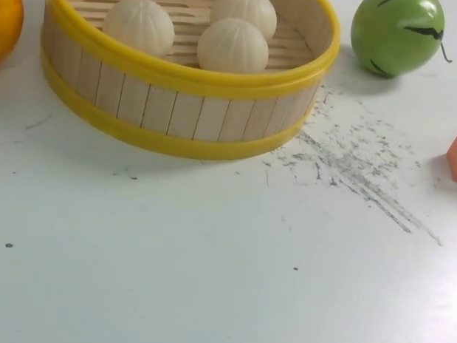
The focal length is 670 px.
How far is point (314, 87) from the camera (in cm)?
48.2
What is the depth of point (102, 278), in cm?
38.5
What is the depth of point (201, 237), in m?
0.422
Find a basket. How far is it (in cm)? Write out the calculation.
Location: (187, 111)
Edge pixels: (44, 73), (325, 73)
Size in the image = 325 - 44 = 281 px
Real size ≈ 20.1 cm
Distance = focal length · real size / size in the image = 670 · 20.1 / 281 = 47.9 cm
